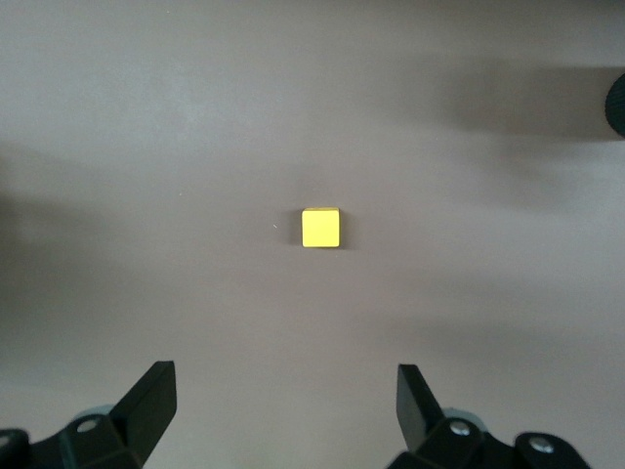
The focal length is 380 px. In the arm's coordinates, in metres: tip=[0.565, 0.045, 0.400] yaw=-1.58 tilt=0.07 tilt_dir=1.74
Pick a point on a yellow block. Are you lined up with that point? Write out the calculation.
Yellow block: at (320, 227)
Going straight down, the gripper lands at: (322, 246)
Gap right in the image ≈ -0.002 m
Gap up in the image ≈ 0.026 m
Image right, in the arm's axes = (cos(yaw), sin(yaw)) = (cos(-1.58), sin(-1.58)) = (-0.009, -1.000)
Image up, in the arm's axes = (-sin(yaw), cos(yaw)) = (1.000, -0.009)
Move = gap right * image right + gap up * image up = -0.002 * (-0.009, -1.000) + 0.026 * (1.000, -0.009) = (0.026, 0.002) m
New position = tip + move = (0.565, 0.045) + (0.026, 0.002) = (0.591, 0.047) m
Length of the move = sqrt(0.026^2 + 0.002^2) = 0.026 m
Lined up (within 0.02 m)? 0.026 >= 0.02, so no
